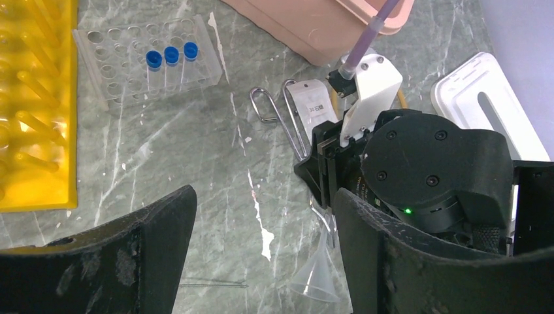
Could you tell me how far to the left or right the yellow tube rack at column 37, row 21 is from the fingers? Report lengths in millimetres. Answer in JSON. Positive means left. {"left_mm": 228}
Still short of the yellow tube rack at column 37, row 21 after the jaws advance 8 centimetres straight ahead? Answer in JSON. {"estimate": true}
